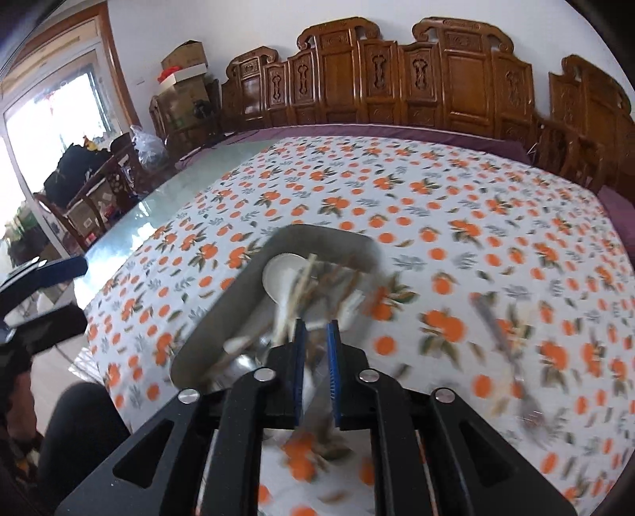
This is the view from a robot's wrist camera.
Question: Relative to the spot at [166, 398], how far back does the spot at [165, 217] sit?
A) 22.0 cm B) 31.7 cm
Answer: B

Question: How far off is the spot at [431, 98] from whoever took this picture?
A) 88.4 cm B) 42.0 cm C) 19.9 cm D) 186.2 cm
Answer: A

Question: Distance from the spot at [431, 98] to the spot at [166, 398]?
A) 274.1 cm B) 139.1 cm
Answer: B

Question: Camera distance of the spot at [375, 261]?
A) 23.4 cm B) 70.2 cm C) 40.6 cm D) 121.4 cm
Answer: A

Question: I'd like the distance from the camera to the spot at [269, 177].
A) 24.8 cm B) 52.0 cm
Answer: B

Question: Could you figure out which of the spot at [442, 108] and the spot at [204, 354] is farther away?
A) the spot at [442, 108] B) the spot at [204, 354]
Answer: A

